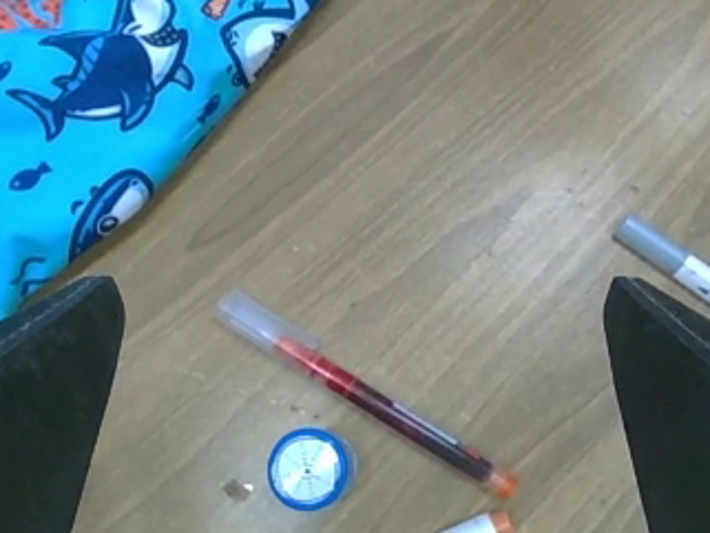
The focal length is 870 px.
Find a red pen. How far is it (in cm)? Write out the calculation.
Location: (246, 317)
Opposite edges: (222, 301), (515, 490)
Apparent size = sqrt((515 - 222)**2 + (490 - 301)**2) = 349 px
Actual size ~ 14.3 cm
Depth = focal length * actual size / apparent size = 870 * 14.3 / 349 = 35.6 cm
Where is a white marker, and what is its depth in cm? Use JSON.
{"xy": [649, 244], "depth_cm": 36.9}
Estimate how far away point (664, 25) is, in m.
0.409
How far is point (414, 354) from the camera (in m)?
0.365
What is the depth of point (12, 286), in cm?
35.1
